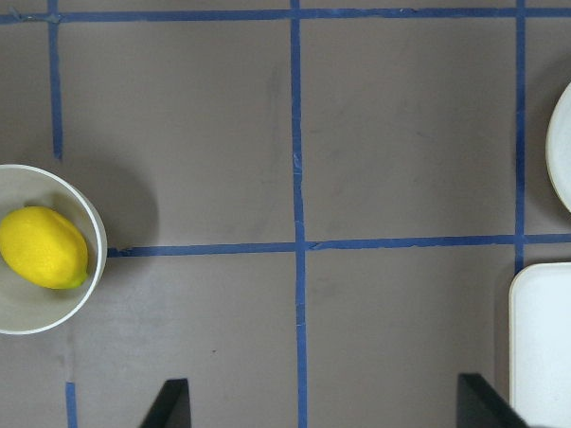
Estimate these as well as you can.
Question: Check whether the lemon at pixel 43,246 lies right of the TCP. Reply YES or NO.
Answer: NO

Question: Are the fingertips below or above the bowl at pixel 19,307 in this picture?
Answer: The fingertips appear below the bowl at pixel 19,307 in the picture.

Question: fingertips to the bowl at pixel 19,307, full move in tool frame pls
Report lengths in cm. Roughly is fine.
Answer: Move 27 cm left, 5 cm down and 26 cm forward.

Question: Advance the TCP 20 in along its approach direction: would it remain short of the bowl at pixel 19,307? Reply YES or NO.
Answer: NO

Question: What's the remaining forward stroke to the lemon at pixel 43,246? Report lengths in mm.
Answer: Something like 242 mm.

